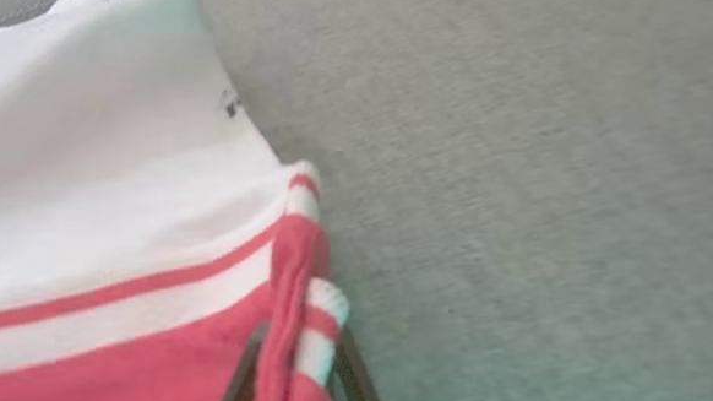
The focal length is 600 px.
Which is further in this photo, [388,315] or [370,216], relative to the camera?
[370,216]

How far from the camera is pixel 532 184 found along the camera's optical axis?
0.148 m

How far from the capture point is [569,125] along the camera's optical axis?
162 mm

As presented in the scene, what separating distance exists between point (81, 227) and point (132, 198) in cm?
1.4

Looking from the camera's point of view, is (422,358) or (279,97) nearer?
(422,358)

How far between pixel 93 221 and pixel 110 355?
0.041 meters

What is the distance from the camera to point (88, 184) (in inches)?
5.89

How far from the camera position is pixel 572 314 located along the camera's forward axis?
0.393 feet

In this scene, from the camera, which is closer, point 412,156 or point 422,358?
point 422,358

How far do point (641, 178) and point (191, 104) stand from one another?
0.109m

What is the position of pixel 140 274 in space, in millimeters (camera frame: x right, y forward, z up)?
(-46, 125, -15)

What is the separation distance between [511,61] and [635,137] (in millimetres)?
46

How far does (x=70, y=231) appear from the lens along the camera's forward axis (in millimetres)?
139

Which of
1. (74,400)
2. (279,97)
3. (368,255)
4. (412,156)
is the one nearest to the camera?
(74,400)

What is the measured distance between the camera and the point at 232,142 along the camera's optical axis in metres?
0.157

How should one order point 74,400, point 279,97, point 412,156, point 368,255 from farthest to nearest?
point 279,97 → point 412,156 → point 368,255 → point 74,400

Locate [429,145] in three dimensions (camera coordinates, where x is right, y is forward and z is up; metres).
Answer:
(0.018, 0.163, 0.014)

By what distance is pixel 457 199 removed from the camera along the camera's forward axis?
0.147 m

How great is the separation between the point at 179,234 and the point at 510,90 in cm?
10.0

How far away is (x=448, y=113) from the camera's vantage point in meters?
0.173

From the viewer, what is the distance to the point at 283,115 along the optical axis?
18.3 cm

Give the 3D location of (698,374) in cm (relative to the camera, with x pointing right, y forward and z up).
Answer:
(6.0, 10.9, -3.1)
